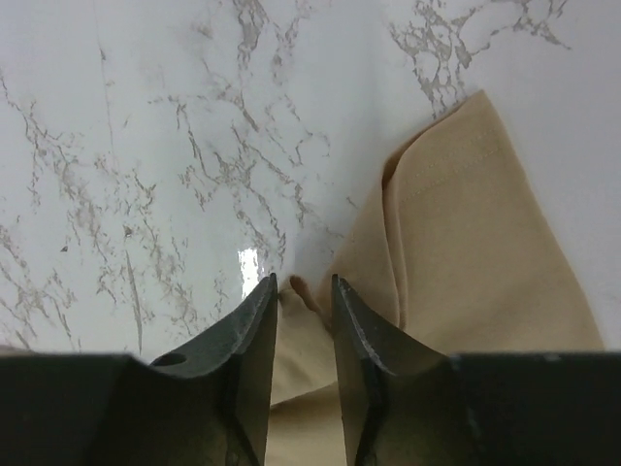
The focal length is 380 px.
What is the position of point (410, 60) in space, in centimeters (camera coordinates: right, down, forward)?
(4.2, -7.1, 15.4)

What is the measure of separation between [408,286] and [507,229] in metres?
0.047

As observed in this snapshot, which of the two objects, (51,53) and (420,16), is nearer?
(420,16)

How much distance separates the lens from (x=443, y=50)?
152 millimetres

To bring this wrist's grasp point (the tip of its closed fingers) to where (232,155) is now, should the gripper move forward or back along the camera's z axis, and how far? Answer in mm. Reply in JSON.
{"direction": "forward", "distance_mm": 22}

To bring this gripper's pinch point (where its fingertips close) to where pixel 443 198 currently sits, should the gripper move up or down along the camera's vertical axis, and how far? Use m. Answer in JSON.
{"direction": "up", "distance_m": 0.035}

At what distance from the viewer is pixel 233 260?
177mm

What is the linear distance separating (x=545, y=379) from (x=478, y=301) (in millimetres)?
140

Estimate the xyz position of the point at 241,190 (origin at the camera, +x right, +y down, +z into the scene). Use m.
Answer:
(-0.031, -0.020, 0.172)

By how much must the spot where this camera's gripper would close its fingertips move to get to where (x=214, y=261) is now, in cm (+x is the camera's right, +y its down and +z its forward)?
(-4.2, -0.8, 3.0)

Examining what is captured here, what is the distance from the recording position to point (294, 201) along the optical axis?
0.555 feet

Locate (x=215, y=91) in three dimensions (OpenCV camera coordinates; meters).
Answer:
(-0.041, -0.063, 0.168)

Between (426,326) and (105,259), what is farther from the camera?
(105,259)

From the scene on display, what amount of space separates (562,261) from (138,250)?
19.0 cm

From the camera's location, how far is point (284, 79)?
0.163 m

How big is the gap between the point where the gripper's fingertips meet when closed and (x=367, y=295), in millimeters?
32

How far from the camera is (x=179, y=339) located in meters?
0.187

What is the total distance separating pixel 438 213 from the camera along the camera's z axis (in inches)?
6.25

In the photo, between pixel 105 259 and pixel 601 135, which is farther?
pixel 105 259

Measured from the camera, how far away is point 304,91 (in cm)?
16.2

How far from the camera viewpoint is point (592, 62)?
14.5 cm

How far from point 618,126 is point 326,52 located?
0.119 m

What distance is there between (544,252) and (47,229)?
23.3cm

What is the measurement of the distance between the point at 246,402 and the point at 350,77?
0.438ft

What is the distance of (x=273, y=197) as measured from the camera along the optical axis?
0.559 ft
